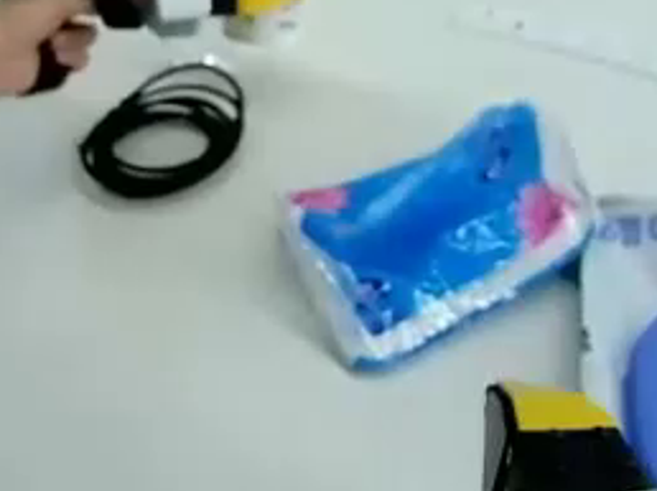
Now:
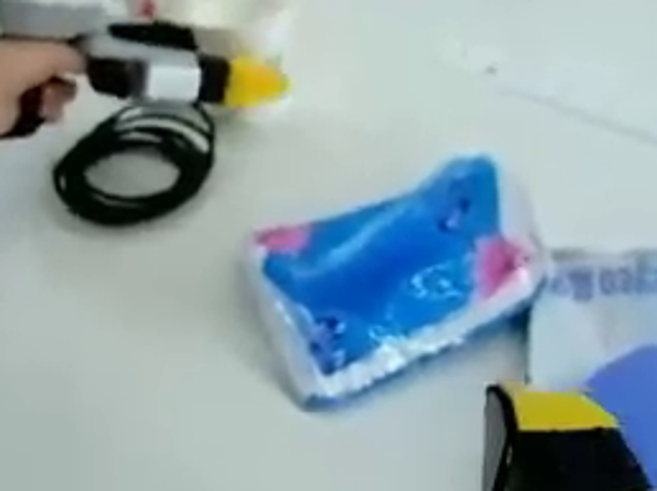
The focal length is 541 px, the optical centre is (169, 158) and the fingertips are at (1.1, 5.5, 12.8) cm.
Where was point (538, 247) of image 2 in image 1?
[583, 194]
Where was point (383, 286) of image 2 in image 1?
[426, 241]
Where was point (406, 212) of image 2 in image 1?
[444, 164]
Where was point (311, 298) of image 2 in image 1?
[353, 257]
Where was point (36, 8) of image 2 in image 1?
out of view
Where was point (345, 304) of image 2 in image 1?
[387, 263]
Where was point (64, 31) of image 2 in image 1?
out of view
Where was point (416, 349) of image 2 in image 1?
[466, 305]
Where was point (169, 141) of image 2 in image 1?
[198, 110]
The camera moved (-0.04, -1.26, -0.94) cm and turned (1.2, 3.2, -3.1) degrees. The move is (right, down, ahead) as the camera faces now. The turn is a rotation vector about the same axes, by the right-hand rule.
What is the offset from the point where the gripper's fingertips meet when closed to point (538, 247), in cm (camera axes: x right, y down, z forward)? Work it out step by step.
Match in image 1: (583, 194)
Lens distortion: too large to triangulate
Depth by eye ≈ 21.1 cm
Right of the camera ≈ 17.5 cm
Down from the camera ≈ 4.2 cm
From the fingertips = (right, down, depth) - fingertips = (17.5, 4.2, 21.1) - (1.1, 5.5, 12.8) = (16.4, -1.3, 8.3) cm
Between the fingers? no
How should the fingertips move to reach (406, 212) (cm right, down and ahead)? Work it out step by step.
Match in image 1: (444, 164)
Lens distortion: too large to triangulate
Depth by eye ≈ 22.7 cm
Right of the camera ≈ 10.7 cm
Down from the camera ≈ 2.4 cm
From the fingertips = (right, down, depth) - fingertips = (10.7, 2.4, 22.7) - (1.1, 5.5, 12.8) = (9.6, -3.1, 9.9) cm
Between the fingers? no
